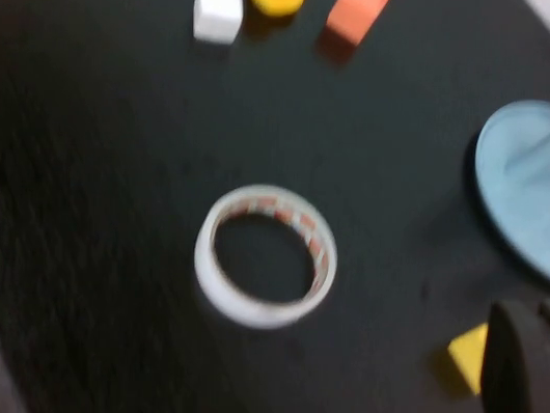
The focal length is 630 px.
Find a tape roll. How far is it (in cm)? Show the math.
Pixel: (274, 201)
Edges: (203, 226), (328, 289)
Apparent span = √((328 - 203)² + (289 - 226)²) = 140 px
Real span ≈ 8.5 cm
Depth = focal length × real span / apparent span = 630 × 8.5 / 140 = 38.2 cm
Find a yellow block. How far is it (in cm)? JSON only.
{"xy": [467, 347], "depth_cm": 40.2}
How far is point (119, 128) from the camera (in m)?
0.41
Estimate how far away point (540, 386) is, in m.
0.09
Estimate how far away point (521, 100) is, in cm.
56.7
